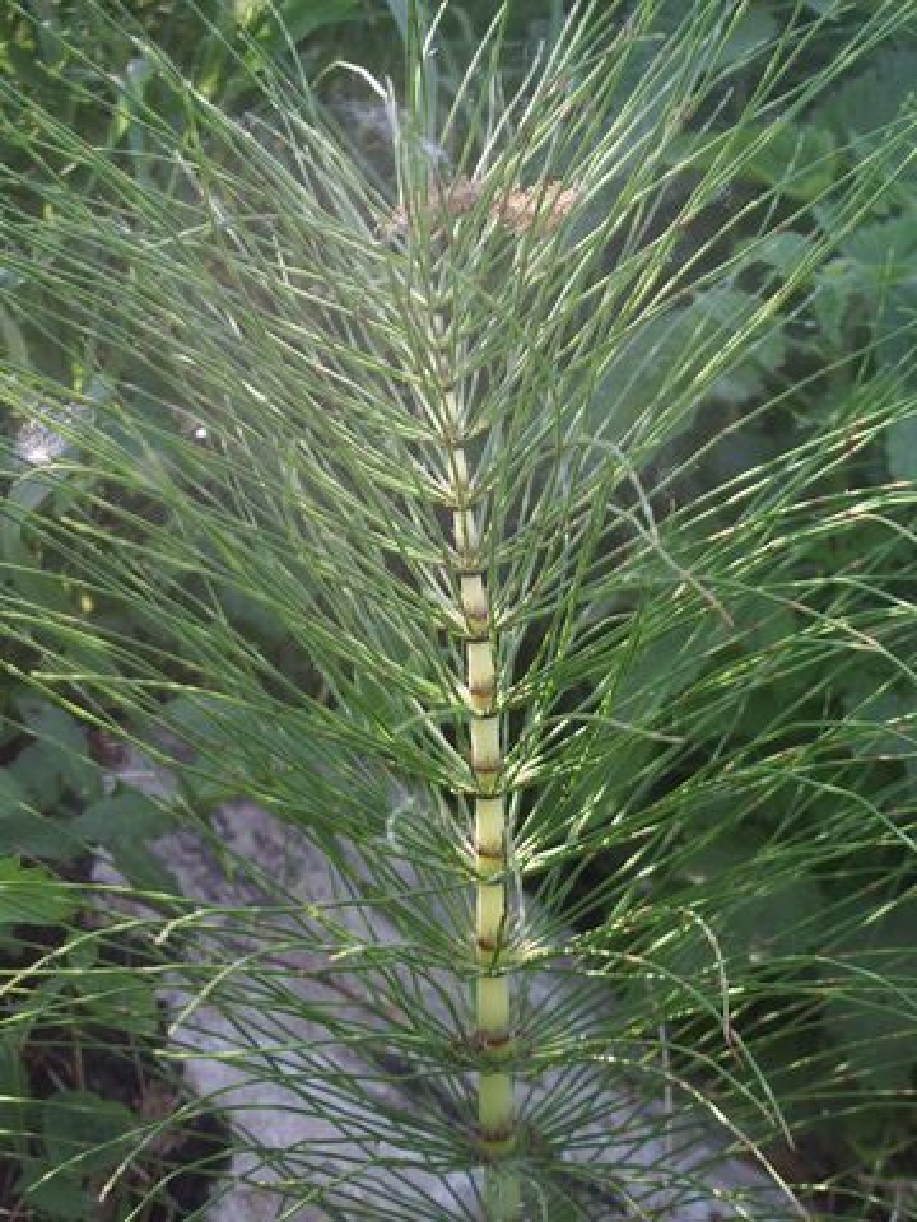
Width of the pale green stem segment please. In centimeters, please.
1.2
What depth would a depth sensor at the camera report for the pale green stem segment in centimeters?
116.8
